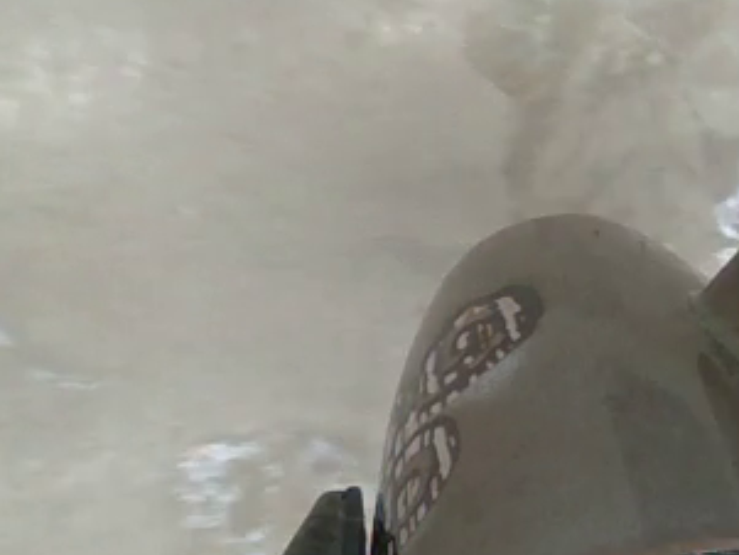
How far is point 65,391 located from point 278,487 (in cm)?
5.3

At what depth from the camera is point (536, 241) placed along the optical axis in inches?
5.59

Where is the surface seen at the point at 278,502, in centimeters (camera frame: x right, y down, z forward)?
(-2.1, 5.2, 24.3)

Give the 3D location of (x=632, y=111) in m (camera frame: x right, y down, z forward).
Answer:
(0.051, -0.032, 0.210)

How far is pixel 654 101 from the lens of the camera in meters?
0.21

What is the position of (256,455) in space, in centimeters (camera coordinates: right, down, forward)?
(-2.5, 4.1, 24.1)

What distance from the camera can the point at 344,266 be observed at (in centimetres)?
22.6

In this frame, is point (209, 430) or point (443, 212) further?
point (209, 430)

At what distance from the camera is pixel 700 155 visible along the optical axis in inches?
8.29

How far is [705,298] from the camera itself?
0.397 ft

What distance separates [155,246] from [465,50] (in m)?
0.08

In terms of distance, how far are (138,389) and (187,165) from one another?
5.2 cm

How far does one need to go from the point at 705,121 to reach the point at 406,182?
0.197ft

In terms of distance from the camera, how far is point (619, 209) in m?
0.21

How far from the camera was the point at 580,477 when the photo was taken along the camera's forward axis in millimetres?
100

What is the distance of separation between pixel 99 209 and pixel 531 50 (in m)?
0.10

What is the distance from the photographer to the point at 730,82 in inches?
8.12

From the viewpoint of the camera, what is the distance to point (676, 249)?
0.22 meters

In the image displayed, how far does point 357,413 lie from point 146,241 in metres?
0.06
